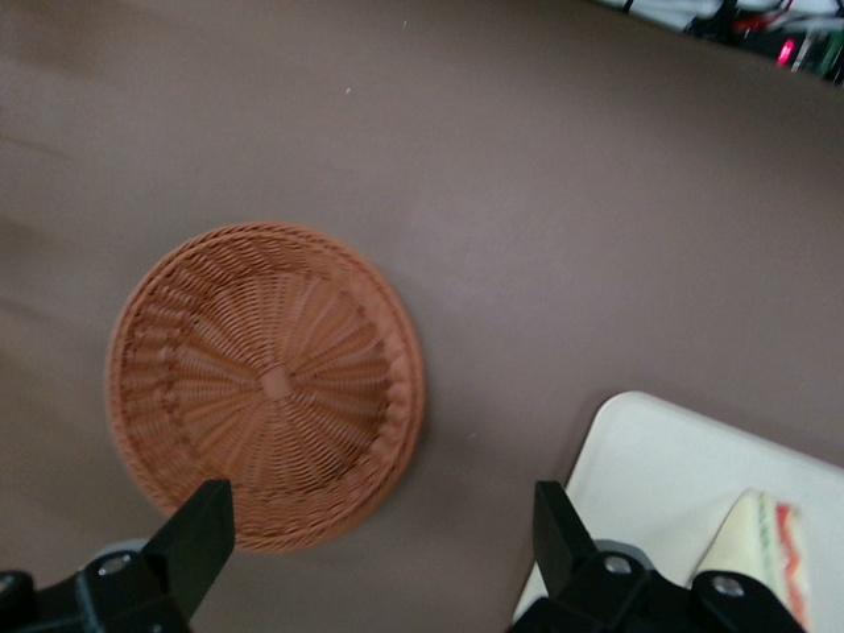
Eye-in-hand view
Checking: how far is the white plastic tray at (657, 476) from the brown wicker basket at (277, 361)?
around 37.4 centimetres
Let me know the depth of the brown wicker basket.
around 49.4 centimetres
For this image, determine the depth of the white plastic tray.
around 47.2 centimetres
